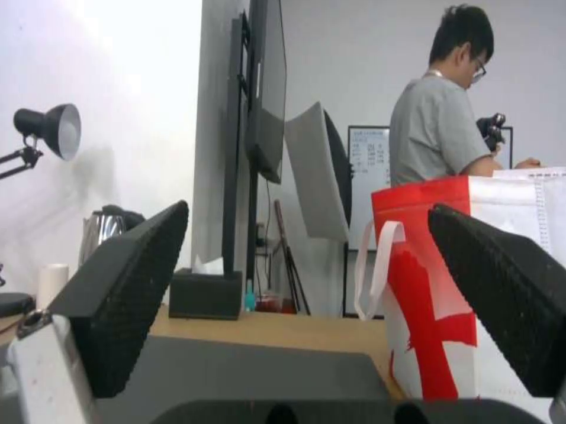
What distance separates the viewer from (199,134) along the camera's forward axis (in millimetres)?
967

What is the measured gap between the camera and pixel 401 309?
0.420 metres

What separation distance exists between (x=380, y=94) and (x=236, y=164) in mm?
2457

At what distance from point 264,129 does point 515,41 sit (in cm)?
323.7

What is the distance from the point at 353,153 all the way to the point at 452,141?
1.652 m

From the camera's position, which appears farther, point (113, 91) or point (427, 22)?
point (427, 22)

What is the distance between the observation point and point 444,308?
1.177ft

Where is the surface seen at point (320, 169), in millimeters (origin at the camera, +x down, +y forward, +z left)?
(-202, 1828, -239)

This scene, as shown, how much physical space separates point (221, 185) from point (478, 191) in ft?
3.235

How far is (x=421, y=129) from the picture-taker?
1.106 meters

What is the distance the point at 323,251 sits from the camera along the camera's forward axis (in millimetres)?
3401

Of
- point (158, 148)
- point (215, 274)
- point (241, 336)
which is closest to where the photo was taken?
point (241, 336)

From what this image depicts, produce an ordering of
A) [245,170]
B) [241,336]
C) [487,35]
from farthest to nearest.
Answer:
[245,170] → [487,35] → [241,336]

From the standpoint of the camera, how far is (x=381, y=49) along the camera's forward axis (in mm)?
3059

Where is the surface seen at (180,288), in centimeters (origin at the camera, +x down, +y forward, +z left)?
(16.5, 82.4, 29.3)

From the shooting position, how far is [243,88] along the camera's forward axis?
3.581ft

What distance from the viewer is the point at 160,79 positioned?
0.946 meters

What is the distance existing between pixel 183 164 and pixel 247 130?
237 mm

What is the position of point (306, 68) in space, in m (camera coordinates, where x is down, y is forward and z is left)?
(-1.236, 3.286, -0.274)

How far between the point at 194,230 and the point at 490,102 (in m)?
3.185

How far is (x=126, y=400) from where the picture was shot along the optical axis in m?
0.457

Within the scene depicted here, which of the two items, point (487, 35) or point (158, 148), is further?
point (487, 35)

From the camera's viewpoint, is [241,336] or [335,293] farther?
[335,293]
